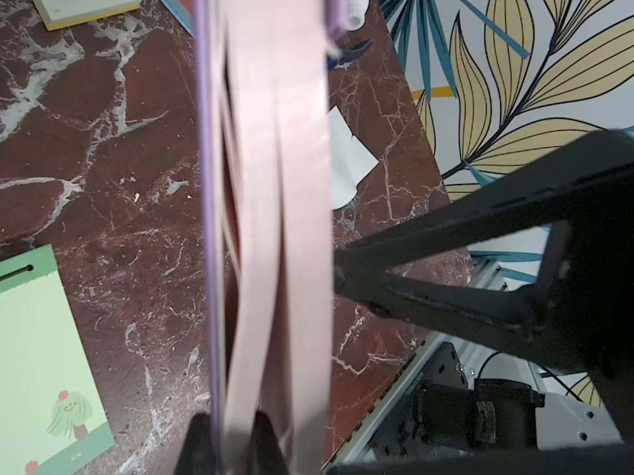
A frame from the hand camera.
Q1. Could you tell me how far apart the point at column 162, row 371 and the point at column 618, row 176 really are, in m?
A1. 0.322 m

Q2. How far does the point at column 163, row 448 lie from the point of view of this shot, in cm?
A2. 33.3 cm

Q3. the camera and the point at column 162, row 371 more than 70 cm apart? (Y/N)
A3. N

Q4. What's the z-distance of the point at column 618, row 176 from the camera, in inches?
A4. 4.6 in

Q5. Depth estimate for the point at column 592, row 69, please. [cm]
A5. 61.7 cm

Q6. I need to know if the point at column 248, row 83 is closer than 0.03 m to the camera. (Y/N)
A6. N

